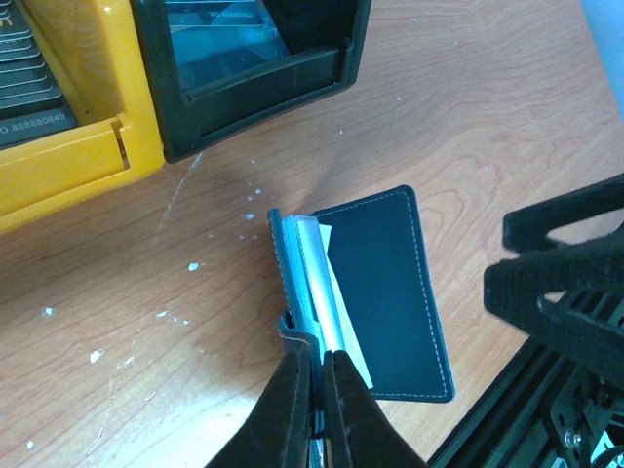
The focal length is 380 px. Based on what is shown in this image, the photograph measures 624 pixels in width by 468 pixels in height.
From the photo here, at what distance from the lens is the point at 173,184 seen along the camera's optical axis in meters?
0.193

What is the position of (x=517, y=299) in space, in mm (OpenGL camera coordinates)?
(58, -18, -105)

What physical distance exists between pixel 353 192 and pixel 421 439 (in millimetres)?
170

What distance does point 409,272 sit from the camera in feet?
0.597

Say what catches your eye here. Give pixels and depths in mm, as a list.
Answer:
- navy card holder [390, 283]: 187 mm

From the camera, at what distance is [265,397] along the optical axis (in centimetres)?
6.9

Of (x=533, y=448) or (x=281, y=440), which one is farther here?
(x=533, y=448)

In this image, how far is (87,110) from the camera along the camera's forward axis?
0.170 m

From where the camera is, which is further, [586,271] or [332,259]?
[332,259]

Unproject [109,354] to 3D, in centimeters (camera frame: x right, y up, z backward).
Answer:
(-8.9, -5.3, -16.9)

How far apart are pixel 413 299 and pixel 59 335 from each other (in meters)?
0.157

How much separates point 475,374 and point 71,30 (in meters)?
0.315

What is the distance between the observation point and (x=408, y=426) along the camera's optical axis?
247 millimetres

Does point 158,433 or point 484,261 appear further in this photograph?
point 484,261

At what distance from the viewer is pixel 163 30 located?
126 millimetres

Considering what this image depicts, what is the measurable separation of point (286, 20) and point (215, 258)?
14.6 cm

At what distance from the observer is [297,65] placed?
0.187 m

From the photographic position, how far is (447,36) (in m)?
0.319
